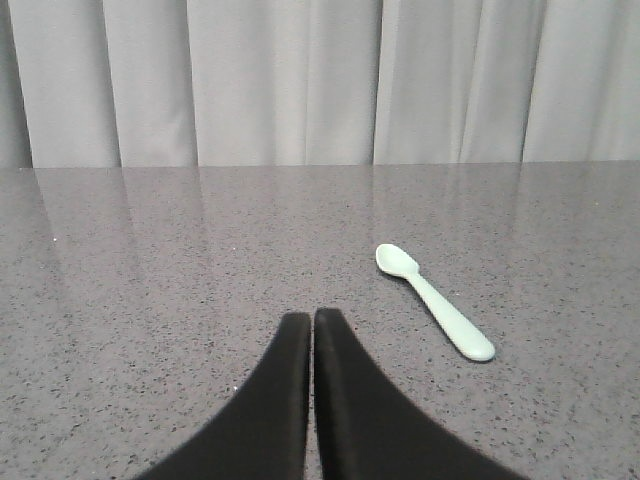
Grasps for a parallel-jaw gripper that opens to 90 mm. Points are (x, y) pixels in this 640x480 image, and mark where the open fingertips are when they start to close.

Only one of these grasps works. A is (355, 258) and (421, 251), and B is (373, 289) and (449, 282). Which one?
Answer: B

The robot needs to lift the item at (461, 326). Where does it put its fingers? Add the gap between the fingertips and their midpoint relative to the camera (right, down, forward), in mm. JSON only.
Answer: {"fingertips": [[397, 299], [441, 287]], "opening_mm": 42, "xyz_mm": [87, 57, 386]}

